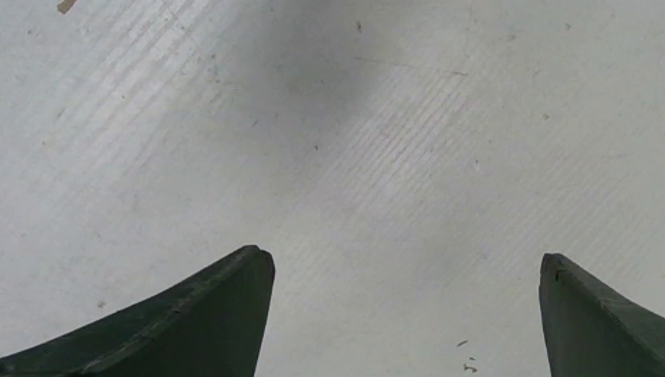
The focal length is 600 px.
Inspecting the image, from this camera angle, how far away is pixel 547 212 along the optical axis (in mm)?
276

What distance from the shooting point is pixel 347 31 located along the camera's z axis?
242 mm

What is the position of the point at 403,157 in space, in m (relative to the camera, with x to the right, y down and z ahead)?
(0.032, -0.013, 0.262)

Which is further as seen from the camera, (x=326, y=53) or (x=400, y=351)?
(x=400, y=351)

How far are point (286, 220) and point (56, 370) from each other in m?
0.189

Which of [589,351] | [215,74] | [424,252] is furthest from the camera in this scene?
[424,252]

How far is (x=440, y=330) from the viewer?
29.3 cm

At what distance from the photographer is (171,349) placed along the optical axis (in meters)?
0.097

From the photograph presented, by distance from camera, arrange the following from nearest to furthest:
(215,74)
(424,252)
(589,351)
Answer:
(589,351) → (215,74) → (424,252)

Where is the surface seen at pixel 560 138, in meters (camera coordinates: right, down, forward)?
(0.105, -0.023, 0.264)

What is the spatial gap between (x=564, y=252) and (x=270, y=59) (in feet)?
0.546

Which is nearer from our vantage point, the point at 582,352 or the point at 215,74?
the point at 582,352

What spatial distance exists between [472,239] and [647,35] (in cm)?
12.2

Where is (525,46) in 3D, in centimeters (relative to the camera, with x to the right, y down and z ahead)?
(8.3, -6.1, 24.9)

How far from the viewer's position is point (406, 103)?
0.254 meters

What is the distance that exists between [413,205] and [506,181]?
1.76 inches

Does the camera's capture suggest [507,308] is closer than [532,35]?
No

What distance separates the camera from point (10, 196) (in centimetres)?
25.5

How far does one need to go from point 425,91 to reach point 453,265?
0.278 ft

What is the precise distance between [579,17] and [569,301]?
176 mm

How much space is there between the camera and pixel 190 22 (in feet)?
0.780

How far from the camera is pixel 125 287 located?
0.272m

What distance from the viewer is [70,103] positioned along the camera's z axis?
24.5 cm
